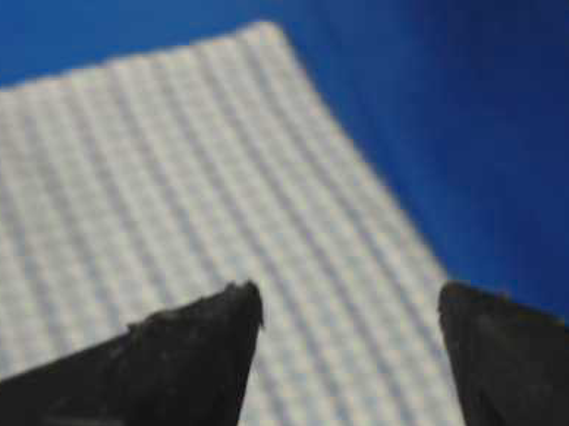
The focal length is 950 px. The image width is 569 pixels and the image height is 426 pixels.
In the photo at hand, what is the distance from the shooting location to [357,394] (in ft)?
1.43

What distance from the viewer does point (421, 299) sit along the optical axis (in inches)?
18.65

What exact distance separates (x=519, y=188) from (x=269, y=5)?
0.686 ft

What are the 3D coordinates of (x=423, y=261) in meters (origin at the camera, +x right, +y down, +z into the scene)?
(0.072, 0.025, 0.490)

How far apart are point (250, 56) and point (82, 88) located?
102mm

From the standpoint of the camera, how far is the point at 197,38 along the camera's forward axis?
1.967ft

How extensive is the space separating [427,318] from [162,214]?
0.486 ft

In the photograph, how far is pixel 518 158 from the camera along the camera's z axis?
1.786ft

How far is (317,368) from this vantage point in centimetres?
44.5

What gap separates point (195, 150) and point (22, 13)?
0.16 meters

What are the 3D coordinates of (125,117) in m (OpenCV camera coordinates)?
(-0.089, -0.053, 0.549)

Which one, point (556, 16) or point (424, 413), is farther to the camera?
point (556, 16)

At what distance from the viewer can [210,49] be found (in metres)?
0.59

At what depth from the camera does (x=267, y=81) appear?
57.6cm

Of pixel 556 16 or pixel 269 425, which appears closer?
pixel 269 425

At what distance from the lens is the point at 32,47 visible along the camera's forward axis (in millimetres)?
586

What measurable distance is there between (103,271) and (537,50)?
0.32m

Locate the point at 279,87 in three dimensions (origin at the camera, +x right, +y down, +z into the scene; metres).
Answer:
(-0.003, -0.075, 0.573)

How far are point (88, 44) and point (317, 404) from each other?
279mm

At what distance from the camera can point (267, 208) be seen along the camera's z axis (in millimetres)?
509
